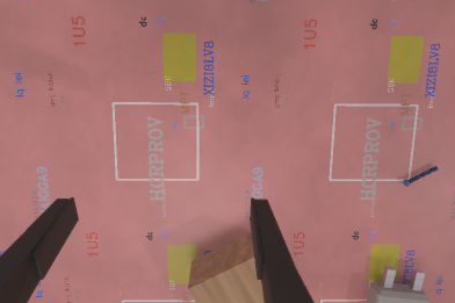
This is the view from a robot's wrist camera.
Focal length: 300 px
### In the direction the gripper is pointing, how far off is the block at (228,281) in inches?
It's 1.2 inches.

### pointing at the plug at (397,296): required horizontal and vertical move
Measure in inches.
Move 6.1 inches to the right and 4.6 inches down.

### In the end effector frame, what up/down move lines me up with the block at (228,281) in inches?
A correction of 3.5 inches down.

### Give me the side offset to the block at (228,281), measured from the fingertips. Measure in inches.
I'd say 1.2 inches to the right.

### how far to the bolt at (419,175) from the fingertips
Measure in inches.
approx 7.3 inches

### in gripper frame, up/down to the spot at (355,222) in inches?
I'd say 2.8 inches down.

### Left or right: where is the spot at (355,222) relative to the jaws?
I'm going with right.

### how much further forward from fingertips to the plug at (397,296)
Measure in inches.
Roughly 1.6 inches.

